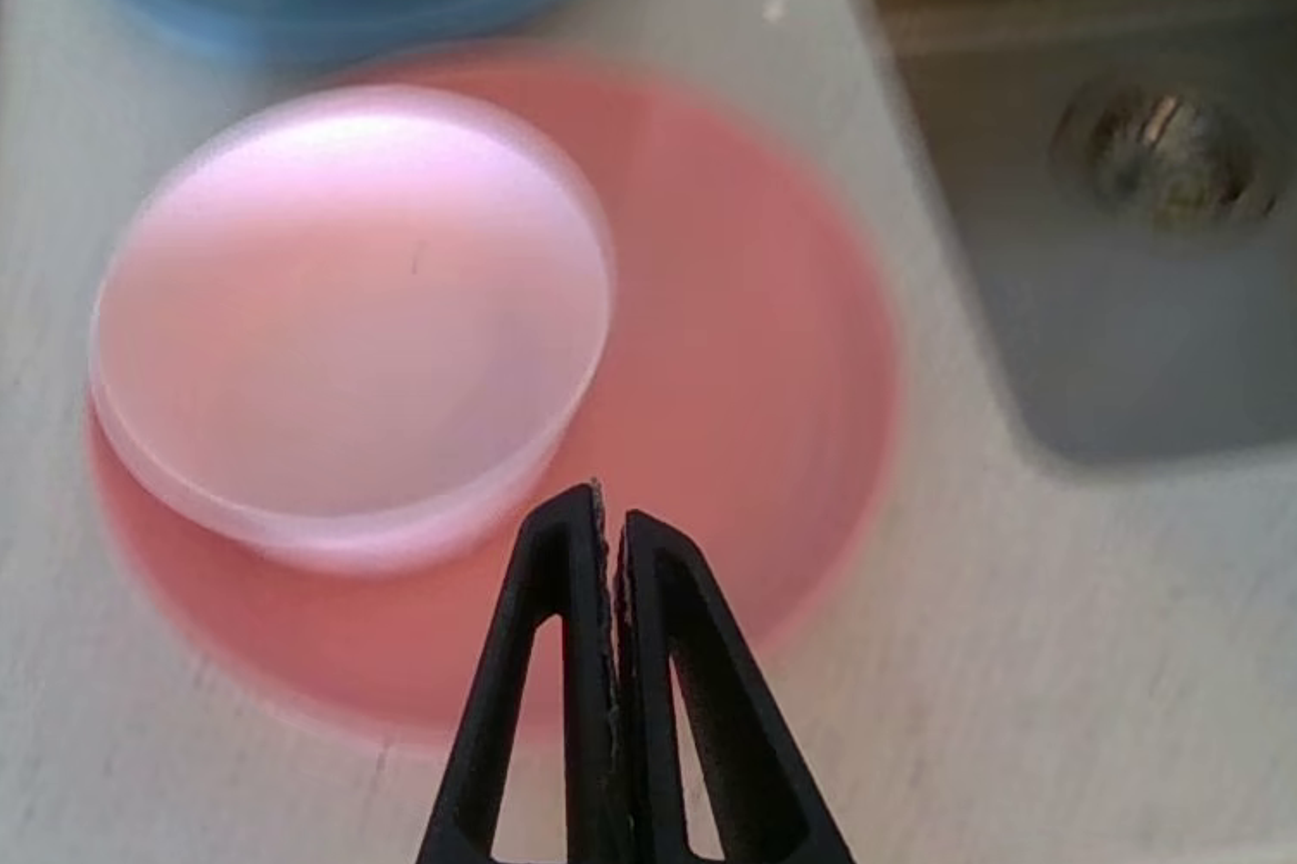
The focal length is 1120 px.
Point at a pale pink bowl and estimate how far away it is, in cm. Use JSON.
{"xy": [349, 313], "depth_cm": 31.5}
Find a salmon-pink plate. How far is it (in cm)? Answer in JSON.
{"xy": [745, 394], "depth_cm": 29.5}
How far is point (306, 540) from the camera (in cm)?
26.3
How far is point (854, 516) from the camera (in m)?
0.27
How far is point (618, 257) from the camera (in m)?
0.32
